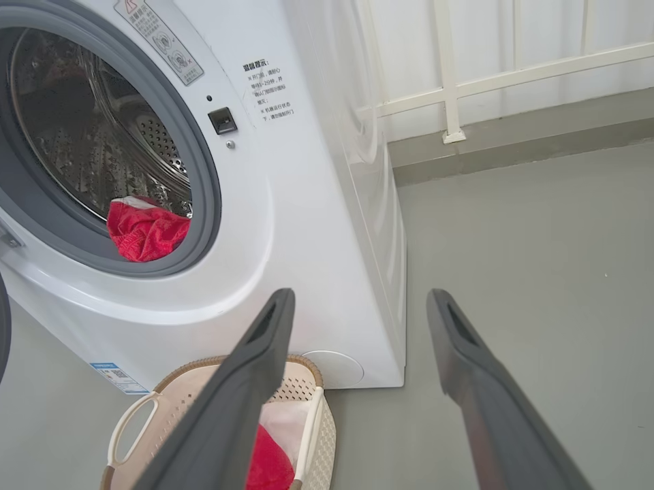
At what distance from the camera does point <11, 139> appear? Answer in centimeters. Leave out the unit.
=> 46.7
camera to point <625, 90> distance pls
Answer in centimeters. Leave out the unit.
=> 107.5
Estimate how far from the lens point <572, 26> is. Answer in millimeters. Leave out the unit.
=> 974
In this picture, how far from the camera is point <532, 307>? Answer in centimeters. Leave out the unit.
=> 59.4
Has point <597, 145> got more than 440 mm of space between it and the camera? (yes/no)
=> yes
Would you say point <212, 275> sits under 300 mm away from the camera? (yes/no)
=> no
